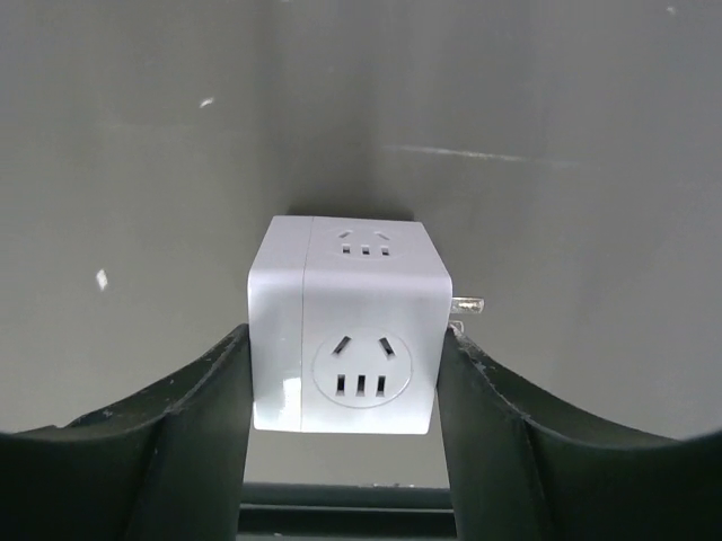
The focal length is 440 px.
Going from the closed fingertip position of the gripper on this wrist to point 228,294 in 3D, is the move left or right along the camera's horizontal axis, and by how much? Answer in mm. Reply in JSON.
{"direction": "left", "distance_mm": 55}

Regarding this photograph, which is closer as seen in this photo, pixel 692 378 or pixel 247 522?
pixel 692 378

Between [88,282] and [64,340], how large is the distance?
35mm

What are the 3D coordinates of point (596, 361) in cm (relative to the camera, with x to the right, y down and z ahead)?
(11.5, 4.3, 21.4)

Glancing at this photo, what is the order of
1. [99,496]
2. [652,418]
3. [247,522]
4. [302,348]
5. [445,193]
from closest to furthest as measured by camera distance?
[99,496]
[302,348]
[445,193]
[652,418]
[247,522]

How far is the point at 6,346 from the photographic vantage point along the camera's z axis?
0.20 metres

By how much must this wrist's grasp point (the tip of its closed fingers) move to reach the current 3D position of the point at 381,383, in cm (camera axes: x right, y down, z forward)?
(1.0, 1.2, -1.8)

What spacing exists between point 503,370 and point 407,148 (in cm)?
10.0

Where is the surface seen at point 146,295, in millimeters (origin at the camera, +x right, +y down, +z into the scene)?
(-95, 10, 194)

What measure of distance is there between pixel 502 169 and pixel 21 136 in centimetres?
18.6

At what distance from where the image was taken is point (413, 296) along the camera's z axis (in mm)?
124

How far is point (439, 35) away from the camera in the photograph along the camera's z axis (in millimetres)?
157

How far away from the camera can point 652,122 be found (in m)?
0.17

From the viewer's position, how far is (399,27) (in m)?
0.15

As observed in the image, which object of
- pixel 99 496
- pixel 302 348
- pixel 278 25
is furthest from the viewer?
pixel 278 25

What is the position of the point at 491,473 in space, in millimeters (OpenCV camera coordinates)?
(25, 38, 83)

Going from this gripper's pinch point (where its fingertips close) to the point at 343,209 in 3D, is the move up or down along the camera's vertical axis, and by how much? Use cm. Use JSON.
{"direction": "up", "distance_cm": 4.7}

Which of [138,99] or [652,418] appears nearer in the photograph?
[138,99]

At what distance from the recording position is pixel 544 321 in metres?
0.20

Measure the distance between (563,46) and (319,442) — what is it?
20.8 cm

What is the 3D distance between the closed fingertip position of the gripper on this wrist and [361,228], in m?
0.04

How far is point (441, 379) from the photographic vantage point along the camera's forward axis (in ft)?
0.43

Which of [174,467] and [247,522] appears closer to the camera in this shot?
[174,467]

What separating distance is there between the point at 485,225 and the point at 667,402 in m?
0.14

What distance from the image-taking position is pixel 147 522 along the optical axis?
0.216 ft

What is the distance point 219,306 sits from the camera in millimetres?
197

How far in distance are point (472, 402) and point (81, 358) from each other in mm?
191
